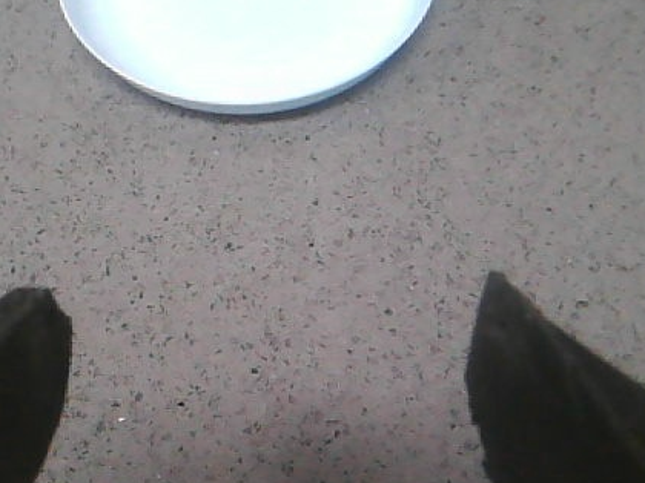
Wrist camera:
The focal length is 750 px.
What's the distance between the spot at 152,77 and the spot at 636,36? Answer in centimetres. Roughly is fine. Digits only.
23

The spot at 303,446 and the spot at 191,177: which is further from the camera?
spot at 191,177

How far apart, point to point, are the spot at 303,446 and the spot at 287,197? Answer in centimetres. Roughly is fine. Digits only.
10

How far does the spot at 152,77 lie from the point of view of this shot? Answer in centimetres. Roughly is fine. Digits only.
34

